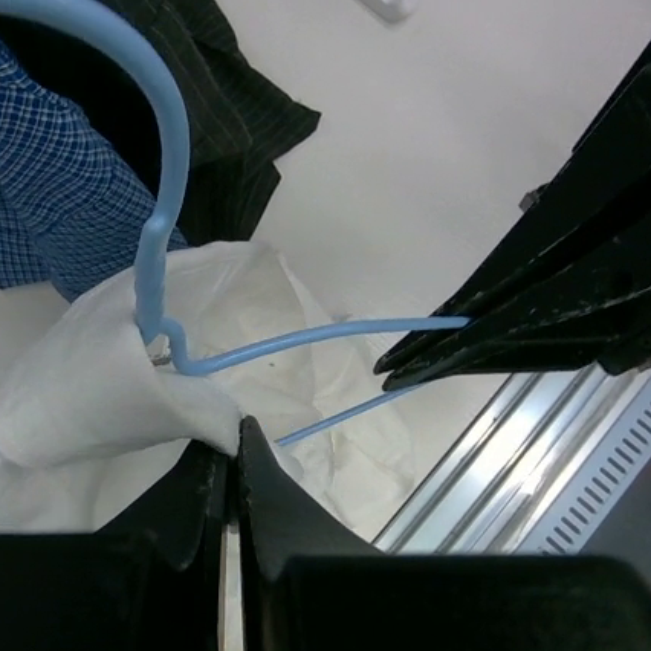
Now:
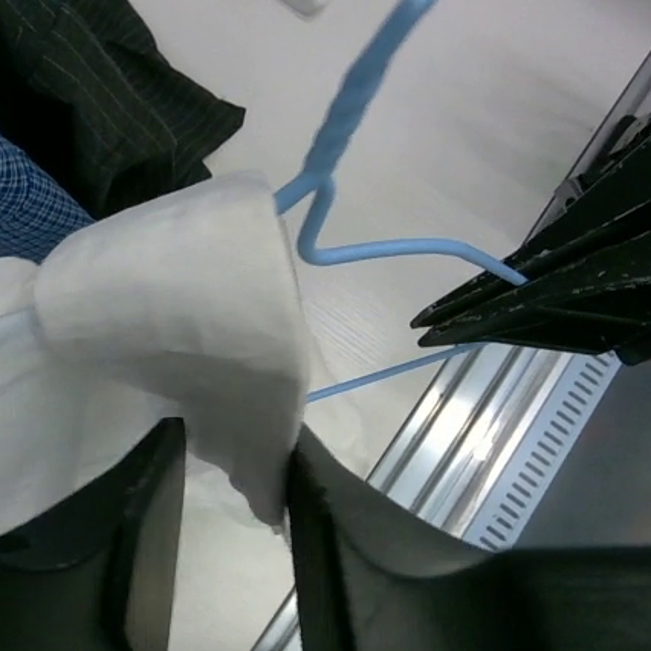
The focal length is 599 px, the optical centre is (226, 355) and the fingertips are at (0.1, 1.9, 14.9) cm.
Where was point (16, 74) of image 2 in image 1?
[112, 66]
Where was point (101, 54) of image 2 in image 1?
[194, 51]
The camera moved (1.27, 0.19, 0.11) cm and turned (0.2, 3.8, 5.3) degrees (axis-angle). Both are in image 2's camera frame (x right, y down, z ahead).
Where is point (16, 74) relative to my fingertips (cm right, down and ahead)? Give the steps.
In image 1: (112, 66)
Lens distortion: small
Corrected for the turn = (112, 66) rotated by (-0.2, -3.8, -5.3) degrees = (44, 78)
Shift in x = 44 - 16 = 28 px
Pixels from centre = 44 - 226 = -182 px
Depth = (focal length · move right - pixels from centre · move ahead) / shift = (599 · 1.27 - (-182) · 0.11) / 28 = (760.73 - (-20.02)) / 28 = 780.75 / 28 = 27.9 cm
Right of the camera ≈ -9.9 cm
Down from the camera ≈ -13.3 cm
Offset = (right, down, depth) - fingertips = (-9.9, -13.3, 27.9) - (0.1, 1.9, 14.9) = (-10.0, -15.2, 13.0) cm
Between the fingers? no
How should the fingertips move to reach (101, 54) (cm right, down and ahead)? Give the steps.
In image 1: (194, 51)
Lens distortion: small
Corrected for the turn = (194, 51) rotated by (-0.2, -3.8, -5.3) degrees = (126, 58)
Shift in x = 126 - 101 = 25 px
Pixels from centre = 126 - 226 = -100 px
Depth = (focal length · move right - pixels from centre · move ahead) / shift = (599 · 1.27 - (-100) · 0.11) / 25 = (760.73 - (-11)) / 25 = 771.73 / 25 = 30.9 cm
Right of the camera ≈ -6.5 cm
Down from the camera ≈ -15.7 cm
Offset = (right, down, depth) - fingertips = (-6.5, -15.7, 30.9) - (0.1, 1.9, 14.9) = (-6.6, -17.6, 16.0) cm
Between the fingers? no
